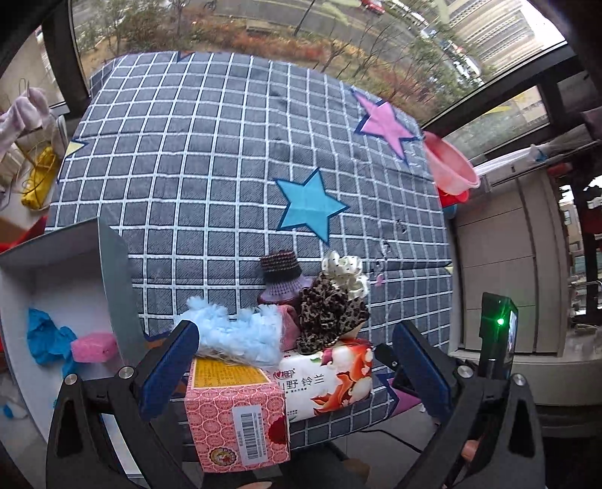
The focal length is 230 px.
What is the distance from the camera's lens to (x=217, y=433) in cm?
12.9

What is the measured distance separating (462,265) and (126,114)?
5.989ft

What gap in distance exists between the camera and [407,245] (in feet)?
1.41

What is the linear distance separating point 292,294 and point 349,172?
0.25 m

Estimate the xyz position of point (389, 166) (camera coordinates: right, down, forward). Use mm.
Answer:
(205, -196, 446)

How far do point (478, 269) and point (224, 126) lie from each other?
1.61 m

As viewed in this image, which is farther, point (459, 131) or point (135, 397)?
point (459, 131)

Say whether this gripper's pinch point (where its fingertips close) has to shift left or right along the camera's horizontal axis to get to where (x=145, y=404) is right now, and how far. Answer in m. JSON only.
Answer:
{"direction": "left", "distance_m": 0.051}

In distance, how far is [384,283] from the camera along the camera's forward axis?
15.41 inches

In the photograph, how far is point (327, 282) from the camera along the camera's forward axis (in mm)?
288

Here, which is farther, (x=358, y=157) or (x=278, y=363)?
(x=358, y=157)

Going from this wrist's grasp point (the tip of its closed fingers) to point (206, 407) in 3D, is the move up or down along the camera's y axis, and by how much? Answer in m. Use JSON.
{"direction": "down", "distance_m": 0.074}

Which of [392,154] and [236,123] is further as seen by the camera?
[392,154]

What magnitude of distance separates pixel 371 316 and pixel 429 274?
0.619 feet

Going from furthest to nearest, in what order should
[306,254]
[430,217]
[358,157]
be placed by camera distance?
[430,217] > [358,157] > [306,254]

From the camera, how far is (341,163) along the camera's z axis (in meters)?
0.39

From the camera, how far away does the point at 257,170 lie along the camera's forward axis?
1.091 feet

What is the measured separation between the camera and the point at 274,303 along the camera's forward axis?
28.5 centimetres

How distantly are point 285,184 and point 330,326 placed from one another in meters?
0.22

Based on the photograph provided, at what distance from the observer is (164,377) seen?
0.235ft

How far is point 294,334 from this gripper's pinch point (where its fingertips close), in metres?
0.15

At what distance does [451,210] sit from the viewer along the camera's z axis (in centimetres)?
126.7

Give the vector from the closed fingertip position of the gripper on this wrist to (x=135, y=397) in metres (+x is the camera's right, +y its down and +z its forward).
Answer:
(-0.054, 0.013, -0.077)

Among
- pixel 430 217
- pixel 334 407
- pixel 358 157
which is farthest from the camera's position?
pixel 430 217

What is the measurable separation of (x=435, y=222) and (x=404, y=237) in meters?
0.12

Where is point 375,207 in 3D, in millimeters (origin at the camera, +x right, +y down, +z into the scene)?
(151, -92, 409)

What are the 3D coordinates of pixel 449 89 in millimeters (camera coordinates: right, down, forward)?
(721, -781, 676)
